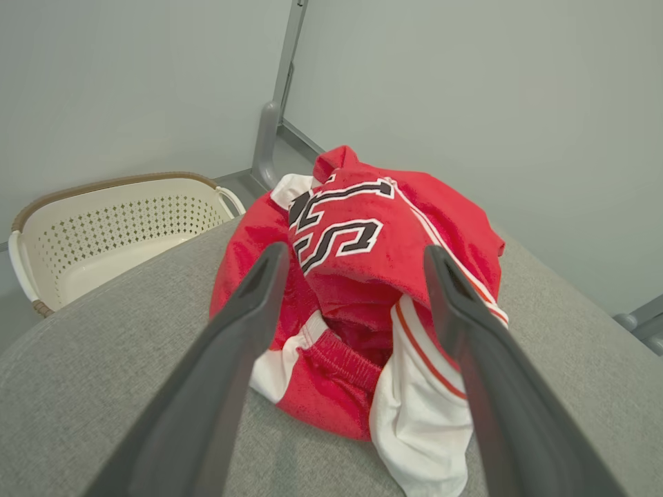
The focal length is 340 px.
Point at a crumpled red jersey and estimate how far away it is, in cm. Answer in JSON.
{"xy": [376, 228], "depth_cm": 17.4}
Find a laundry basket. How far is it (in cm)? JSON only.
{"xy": [128, 221], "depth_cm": 60.2}
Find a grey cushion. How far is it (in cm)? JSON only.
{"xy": [73, 386], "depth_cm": 19.3}
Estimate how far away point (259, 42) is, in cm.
55.5
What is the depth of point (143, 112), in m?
0.499
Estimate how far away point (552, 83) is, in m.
0.566
